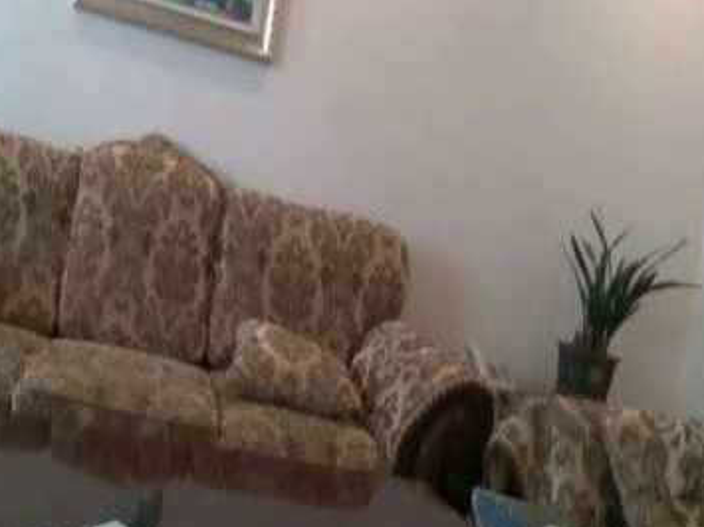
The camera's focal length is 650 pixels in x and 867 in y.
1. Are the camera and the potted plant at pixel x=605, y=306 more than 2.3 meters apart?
Yes.
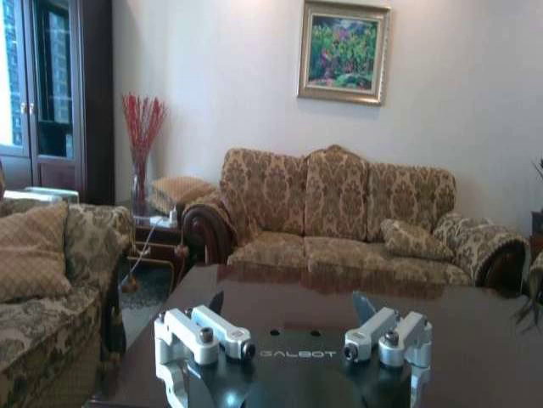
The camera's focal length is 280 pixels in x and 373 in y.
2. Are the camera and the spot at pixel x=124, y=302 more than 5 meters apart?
No.
